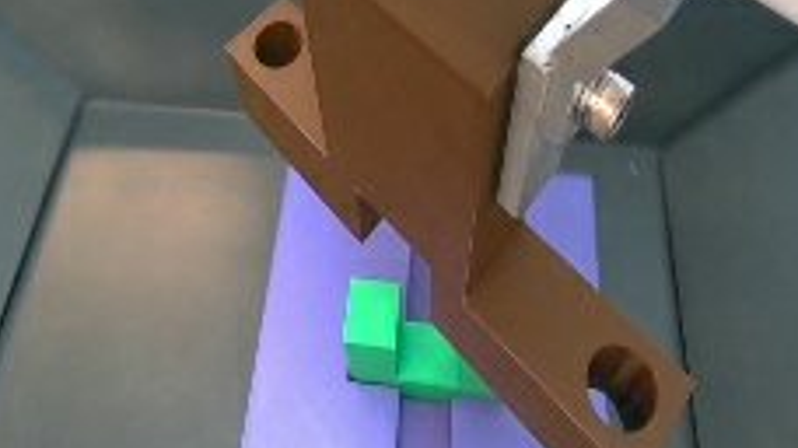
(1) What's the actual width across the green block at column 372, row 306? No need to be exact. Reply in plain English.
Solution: About 3 cm, judging by the image.
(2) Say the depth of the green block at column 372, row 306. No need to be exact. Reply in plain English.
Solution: I'd estimate 32 cm.
